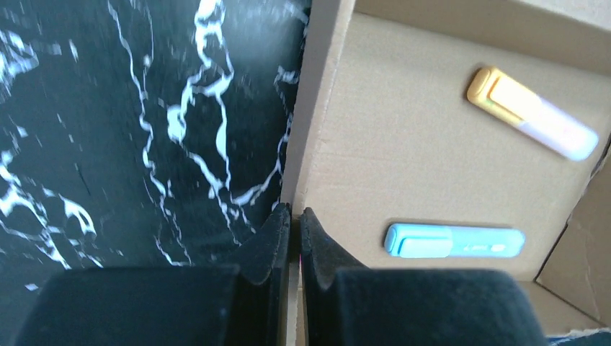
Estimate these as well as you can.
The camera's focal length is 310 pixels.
If I drew a straight line from the blue marker at 416,241 to the box at 401,155, how long would it be?
Approximately 70 millimetres
Looking at the picture, what's the actual width of the blue marker at 416,241?
Approximately 26 millimetres
Report the depth value at the box at 401,155.
Approximately 215 millimetres
